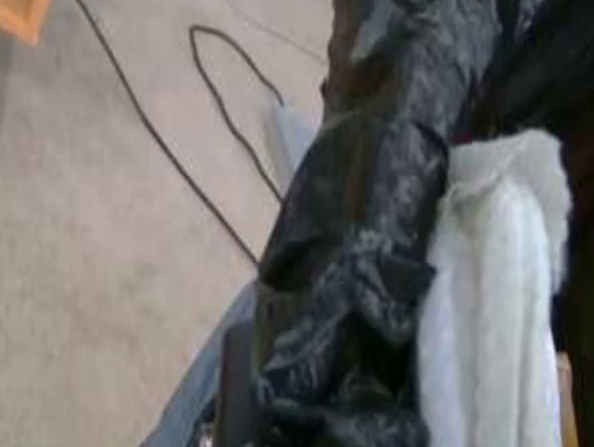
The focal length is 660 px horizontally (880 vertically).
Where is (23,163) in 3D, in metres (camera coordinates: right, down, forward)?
(-0.380, -0.062, 0.917)

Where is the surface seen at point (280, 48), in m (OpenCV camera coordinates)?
(-0.041, -0.354, 1.842)

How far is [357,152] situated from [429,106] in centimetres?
1.3

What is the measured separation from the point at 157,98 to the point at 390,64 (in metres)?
1.19

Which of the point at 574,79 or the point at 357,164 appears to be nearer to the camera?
the point at 357,164

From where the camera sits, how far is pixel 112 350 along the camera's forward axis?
809 mm

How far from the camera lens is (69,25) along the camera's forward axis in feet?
3.98

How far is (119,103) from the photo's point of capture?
1.17 m

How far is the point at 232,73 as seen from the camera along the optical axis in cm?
152.9

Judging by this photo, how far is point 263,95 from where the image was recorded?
157.2 centimetres

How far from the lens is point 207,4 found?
66.87 inches

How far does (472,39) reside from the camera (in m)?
0.12

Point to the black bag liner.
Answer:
[386, 237]

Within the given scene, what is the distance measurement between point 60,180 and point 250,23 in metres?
0.96

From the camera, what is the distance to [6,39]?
1.07 m
